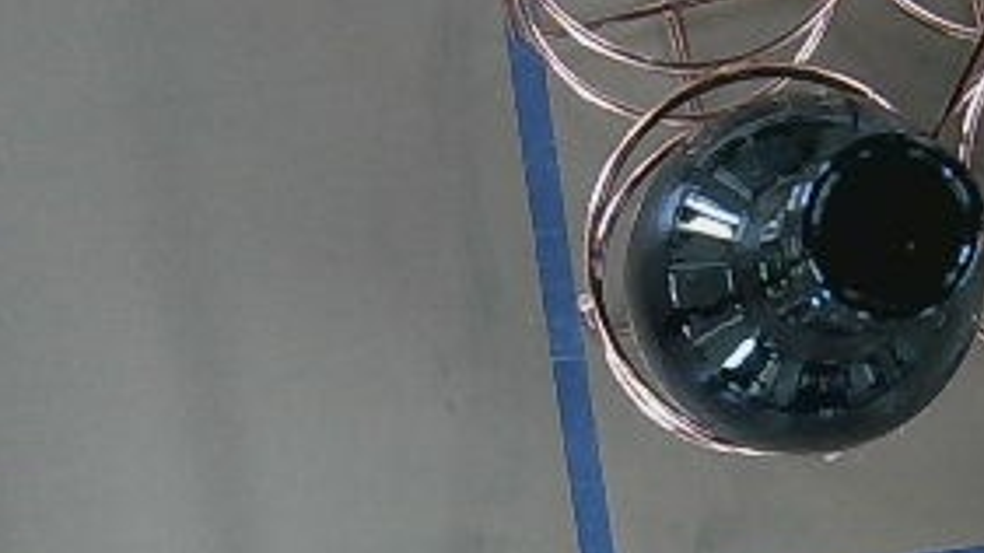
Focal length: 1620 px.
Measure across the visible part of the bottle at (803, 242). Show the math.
Actual span ~ 7.0 cm
Edge pixels: (803, 92), (803, 449)
Apparent span = 449 - 92 = 357 px
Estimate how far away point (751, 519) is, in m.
0.482
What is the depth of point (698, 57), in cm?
47.4
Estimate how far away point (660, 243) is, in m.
0.318
